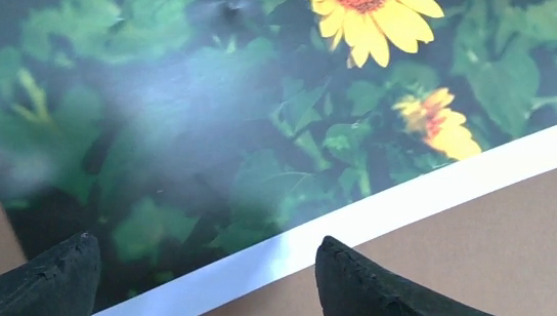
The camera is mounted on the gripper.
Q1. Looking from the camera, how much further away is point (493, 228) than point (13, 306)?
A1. approximately 14.2 centimeters

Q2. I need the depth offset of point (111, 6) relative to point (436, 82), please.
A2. approximately -5.7 centimeters

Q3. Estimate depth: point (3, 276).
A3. approximately 9.3 centimeters

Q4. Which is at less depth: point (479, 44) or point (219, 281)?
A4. point (219, 281)

